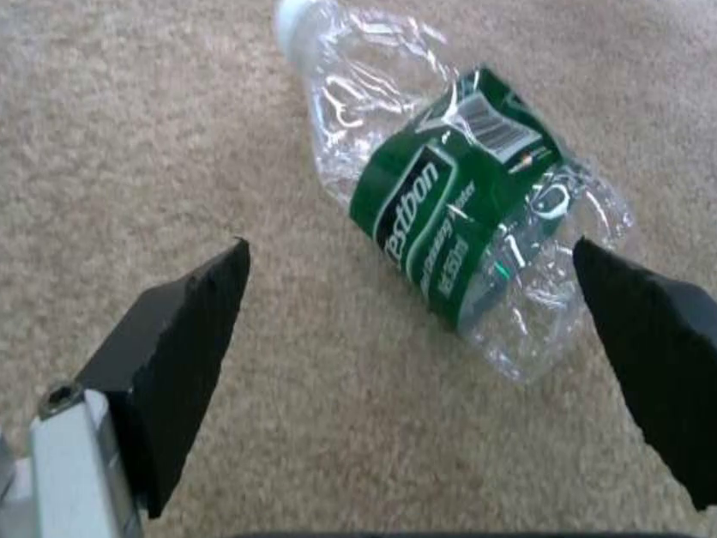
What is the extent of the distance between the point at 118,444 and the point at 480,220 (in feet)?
0.354

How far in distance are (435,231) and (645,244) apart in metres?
0.129

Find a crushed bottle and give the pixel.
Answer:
(448,210)

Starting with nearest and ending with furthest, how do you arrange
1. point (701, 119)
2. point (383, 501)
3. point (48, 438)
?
point (48, 438), point (383, 501), point (701, 119)

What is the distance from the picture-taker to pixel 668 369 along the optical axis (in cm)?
8.5

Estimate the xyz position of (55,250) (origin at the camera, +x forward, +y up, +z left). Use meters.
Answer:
(0.170, 0.005, 0.119)

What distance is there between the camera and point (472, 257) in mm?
137

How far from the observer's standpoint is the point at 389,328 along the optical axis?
0.164 metres

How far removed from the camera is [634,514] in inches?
5.28

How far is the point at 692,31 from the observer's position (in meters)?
0.338

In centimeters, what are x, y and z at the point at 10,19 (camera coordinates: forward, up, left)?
(25.2, 10.9, 20.1)

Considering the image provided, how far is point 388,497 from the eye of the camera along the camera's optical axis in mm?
132

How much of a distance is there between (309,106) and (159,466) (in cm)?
17.3

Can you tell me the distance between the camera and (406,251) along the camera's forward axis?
0.151 meters

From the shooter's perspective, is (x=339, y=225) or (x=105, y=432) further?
(x=339, y=225)

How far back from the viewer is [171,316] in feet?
0.282

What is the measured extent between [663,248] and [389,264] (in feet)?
0.456

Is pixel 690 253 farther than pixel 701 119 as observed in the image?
No
